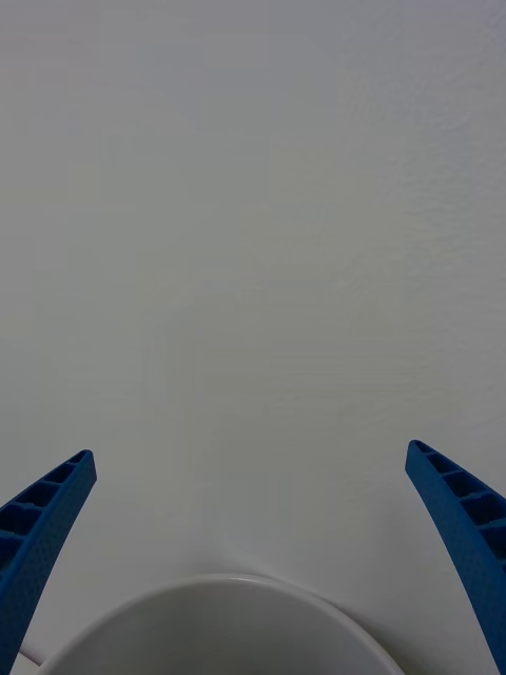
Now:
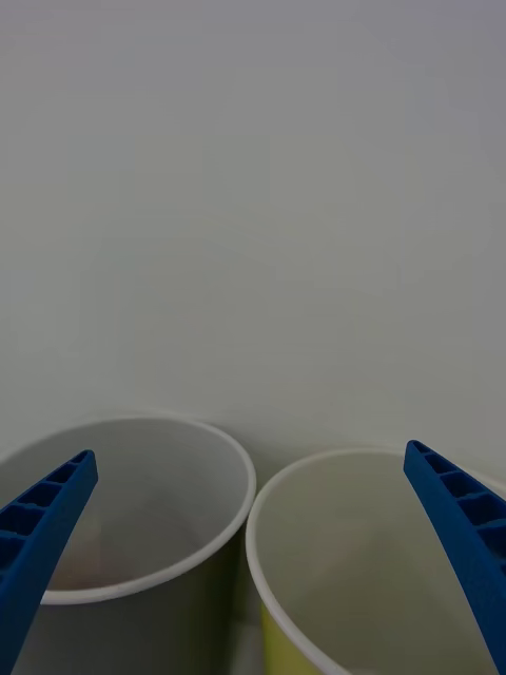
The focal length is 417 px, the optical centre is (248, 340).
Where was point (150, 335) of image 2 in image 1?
[274, 470]
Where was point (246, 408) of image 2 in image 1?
[424, 610]
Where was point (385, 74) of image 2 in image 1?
out of view
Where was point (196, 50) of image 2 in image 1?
out of view
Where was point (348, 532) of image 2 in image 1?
out of view
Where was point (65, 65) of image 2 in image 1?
[175, 40]
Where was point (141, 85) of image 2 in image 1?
[302, 68]
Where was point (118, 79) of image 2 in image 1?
[261, 58]
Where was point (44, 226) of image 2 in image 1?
[127, 285]
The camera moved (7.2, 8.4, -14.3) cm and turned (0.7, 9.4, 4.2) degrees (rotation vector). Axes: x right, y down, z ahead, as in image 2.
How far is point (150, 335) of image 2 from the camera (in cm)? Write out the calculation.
In image 1: (274, 470)
Lens distortion: small
Corrected for the turn = (274, 470) rotated by (-0.7, -9.4, -4.2) degrees = (215, 476)
Parallax in y = 476 - 335 = 141 px
Pixels from centre = 476 - 340 = 136 px
Depth = (focal length · move down - pixels from centre · move ahead) / parallax = (417 · 8.4 - 136 · (-14.3)) / 141 = (3502.8 - (-1944.8)) / 141 = 5447.6 / 141 = 38.6 cm
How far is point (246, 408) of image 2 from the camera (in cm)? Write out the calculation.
In image 1: (424, 610)
Lens distortion: too large to triangulate
Depth ≈ 38.2 cm
